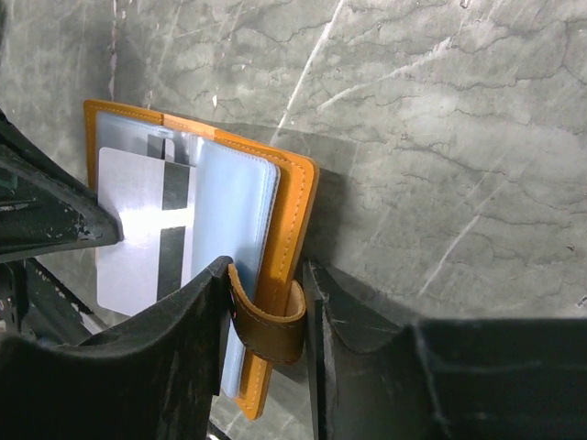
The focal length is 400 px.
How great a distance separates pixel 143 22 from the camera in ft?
0.632

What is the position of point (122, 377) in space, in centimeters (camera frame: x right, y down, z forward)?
(-2.1, 1.9, 4.7)

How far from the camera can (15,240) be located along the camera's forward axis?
0.182 meters

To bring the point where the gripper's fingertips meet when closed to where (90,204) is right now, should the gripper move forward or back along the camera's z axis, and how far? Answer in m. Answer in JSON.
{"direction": "forward", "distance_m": 0.036}

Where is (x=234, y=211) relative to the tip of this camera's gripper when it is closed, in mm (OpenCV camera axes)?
(-13, -21, 3)

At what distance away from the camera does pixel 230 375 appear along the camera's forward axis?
15.7cm

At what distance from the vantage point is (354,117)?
0.133 m

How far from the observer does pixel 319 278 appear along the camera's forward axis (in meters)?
0.118

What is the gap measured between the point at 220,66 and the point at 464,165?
107mm

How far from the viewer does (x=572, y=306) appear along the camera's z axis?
0.344ft

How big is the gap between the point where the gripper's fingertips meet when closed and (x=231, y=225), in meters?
0.022

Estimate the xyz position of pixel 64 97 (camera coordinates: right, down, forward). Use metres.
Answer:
(-0.150, -0.080, 0.254)

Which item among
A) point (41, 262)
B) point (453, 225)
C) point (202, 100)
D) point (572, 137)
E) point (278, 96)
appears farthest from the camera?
point (41, 262)

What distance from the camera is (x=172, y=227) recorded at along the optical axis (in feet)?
0.603

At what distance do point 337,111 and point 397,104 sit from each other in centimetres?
2.1

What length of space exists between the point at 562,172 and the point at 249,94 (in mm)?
111

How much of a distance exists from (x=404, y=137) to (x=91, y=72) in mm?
196

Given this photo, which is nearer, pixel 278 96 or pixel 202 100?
pixel 278 96

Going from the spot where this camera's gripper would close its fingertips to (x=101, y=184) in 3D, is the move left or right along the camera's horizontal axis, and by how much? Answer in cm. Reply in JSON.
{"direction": "left", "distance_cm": 8.2}

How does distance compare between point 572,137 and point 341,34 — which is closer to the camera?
point 572,137

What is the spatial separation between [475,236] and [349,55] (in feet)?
0.229

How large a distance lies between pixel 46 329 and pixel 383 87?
0.351 meters

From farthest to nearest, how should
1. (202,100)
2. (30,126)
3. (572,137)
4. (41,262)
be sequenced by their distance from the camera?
(41,262) → (30,126) → (202,100) → (572,137)

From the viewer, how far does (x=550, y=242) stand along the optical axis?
0.346 ft

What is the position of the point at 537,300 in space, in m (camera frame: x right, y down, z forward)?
(0.066, 0.022, 0.109)

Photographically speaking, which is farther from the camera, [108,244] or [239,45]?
[108,244]

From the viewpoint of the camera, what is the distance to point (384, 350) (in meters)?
0.043
